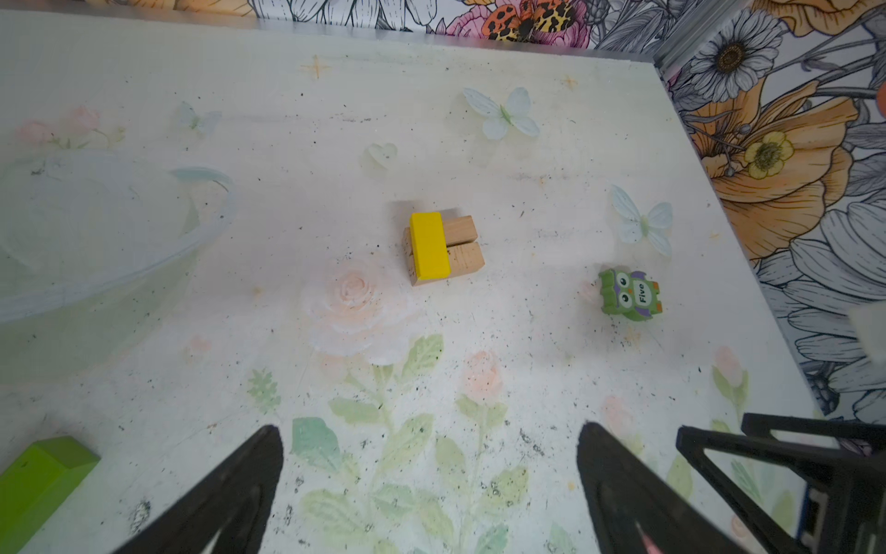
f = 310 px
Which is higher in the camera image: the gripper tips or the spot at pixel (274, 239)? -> The spot at pixel (274, 239).
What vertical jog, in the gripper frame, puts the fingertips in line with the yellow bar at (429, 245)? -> Down: 1.1 inches.
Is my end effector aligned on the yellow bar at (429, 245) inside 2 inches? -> Yep.
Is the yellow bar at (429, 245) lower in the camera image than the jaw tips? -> Nope.
